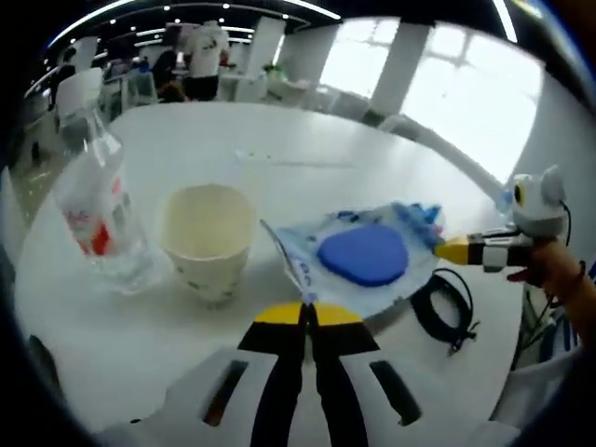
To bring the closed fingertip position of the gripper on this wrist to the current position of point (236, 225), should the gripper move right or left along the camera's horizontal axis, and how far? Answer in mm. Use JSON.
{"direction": "left", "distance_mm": 49}

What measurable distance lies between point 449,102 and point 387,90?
3.287 ft

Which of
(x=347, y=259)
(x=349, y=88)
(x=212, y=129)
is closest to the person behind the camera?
(x=347, y=259)

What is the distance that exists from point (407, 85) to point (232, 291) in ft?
9.892

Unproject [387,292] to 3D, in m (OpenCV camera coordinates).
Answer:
(0.072, 0.066, 0.155)

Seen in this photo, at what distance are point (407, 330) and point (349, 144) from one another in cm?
57.0

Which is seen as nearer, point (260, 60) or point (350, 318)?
point (350, 318)

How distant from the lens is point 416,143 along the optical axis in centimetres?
135.0

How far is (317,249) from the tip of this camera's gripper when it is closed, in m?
0.063

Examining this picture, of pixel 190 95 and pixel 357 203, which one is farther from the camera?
pixel 190 95

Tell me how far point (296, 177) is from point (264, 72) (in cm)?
314.1

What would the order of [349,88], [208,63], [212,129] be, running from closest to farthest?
[212,129] → [208,63] → [349,88]

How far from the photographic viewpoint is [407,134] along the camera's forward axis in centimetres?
222.1

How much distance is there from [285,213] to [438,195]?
20.68 inches

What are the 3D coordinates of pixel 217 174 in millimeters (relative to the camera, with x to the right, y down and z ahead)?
(-140, -69, 286)

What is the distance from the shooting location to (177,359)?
9.7cm

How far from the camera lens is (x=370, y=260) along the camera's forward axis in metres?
0.176

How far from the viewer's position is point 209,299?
13.9cm

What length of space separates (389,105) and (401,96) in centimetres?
25.5

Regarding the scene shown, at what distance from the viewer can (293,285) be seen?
0.603ft

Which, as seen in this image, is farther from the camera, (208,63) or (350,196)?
(208,63)

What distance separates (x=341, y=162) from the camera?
45.5 cm

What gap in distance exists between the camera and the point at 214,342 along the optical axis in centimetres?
12.1

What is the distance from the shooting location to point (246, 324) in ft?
0.465

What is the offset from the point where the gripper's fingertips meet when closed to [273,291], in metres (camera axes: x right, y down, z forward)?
(-0.028, 0.018, 0.048)

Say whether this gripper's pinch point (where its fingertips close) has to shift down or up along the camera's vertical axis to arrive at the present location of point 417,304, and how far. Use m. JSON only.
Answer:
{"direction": "down", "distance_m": 0.053}

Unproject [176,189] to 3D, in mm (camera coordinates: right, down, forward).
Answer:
(-183, -41, 235)
